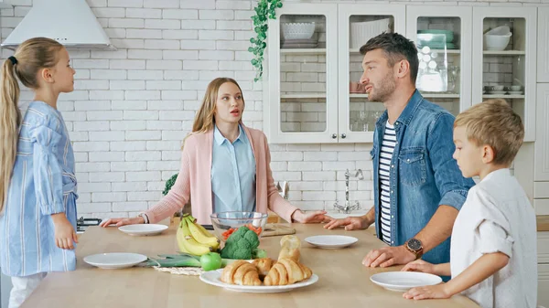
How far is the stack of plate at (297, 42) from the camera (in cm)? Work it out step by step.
Edge pixels: (281, 44), (318, 43)
True span ≈ 25.5 cm
Apparent span = √((318 - 281)² + (44 - 43)²) = 37 px
Focal length ≈ 660 px
Distance from the camera = focal length × true span / apparent span = 660 × 25.5 / 37 = 454.9 cm
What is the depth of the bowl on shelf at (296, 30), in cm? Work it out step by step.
Edge pixels: (281, 31), (315, 30)
True span ≈ 22.9 cm
Apparent span = √((315 - 281)² + (31 - 30)²) = 34 px
Distance from the camera = focal length × true span / apparent span = 660 × 22.9 / 34 = 444.5 cm
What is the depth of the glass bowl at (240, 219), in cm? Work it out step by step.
Edge pixels: (211, 222), (267, 218)
True span ≈ 19.6 cm
Apparent span = √((267 - 211)² + (222 - 218)²) = 56 px
Distance from the camera = focal length × true span / apparent span = 660 × 19.6 / 56 = 231.0 cm
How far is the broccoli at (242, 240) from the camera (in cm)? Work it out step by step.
Edge pixels: (225, 242), (259, 242)
True span ≈ 10.9 cm
Apparent span = 259 - 225 = 34 px
Distance from the camera = focal length × true span / apparent span = 660 × 10.9 / 34 = 211.6 cm
